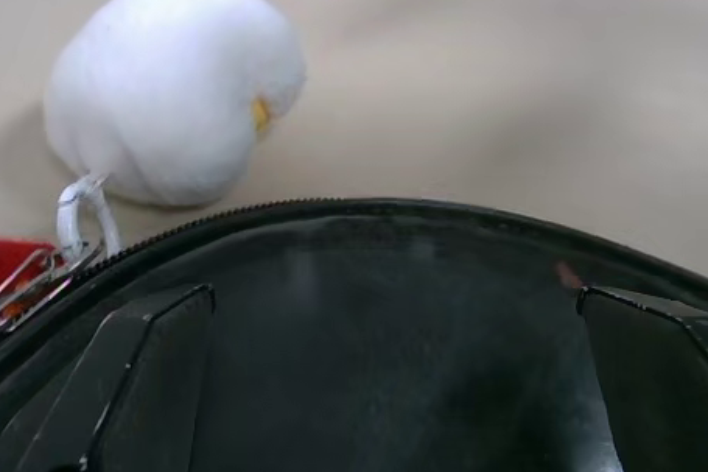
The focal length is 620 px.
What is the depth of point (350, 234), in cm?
13.6
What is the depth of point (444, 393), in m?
0.117
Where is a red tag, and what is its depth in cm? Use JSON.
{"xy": [7, 264], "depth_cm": 12.0}
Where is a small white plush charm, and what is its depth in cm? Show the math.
Position in the image: (171, 88)
Edge pixels: (85, 24), (253, 147)
Apparent size = √((253 − 85)² + (147 − 24)²) = 208 px
Real size ≈ 4.7 cm
Depth = focal length × real size ÷ apparent size = 620 × 4.7 ÷ 208 = 14.0 cm
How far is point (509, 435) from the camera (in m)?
0.109
